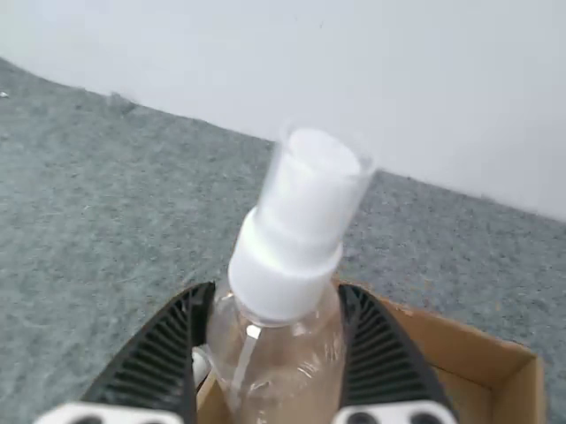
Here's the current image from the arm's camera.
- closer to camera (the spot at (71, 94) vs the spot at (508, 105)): spot at (508, 105)
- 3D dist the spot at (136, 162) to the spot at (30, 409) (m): 0.217
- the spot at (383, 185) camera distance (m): 0.383
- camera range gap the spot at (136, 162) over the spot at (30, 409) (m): 0.142
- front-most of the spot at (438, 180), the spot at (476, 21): spot at (476, 21)
